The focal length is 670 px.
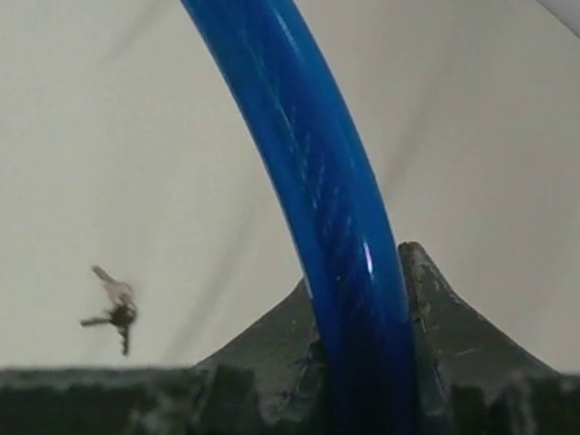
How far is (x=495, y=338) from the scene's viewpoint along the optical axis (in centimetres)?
8.8

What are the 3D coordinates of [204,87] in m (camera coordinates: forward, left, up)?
(0.533, 0.066, 0.103)

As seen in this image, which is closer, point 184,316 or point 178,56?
point 184,316

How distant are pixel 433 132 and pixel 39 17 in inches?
13.32

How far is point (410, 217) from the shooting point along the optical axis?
0.570 m

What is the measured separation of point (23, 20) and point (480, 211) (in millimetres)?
404

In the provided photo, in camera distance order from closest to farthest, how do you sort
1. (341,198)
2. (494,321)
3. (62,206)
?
(341,198) → (62,206) → (494,321)

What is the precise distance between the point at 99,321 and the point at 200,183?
0.394ft

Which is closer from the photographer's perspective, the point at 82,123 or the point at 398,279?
the point at 398,279

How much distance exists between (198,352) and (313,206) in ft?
1.359

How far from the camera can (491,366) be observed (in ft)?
0.251

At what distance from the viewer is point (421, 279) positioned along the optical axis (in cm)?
11.2

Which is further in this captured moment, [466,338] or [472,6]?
[472,6]

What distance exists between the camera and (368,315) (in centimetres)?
8.2

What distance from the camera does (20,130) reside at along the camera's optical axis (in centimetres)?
47.5

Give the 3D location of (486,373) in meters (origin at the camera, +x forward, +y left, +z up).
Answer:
(0.074, -0.022, -0.018)

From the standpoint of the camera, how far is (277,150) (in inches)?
3.16

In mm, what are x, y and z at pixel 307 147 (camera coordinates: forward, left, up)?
(79, -2, 8)

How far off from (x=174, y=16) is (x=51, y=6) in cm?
8.9

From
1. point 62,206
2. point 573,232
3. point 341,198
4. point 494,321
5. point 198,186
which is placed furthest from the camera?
point 573,232

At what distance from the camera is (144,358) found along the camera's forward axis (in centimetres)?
46.5

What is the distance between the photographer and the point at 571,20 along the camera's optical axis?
715mm

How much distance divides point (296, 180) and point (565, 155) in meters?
0.648
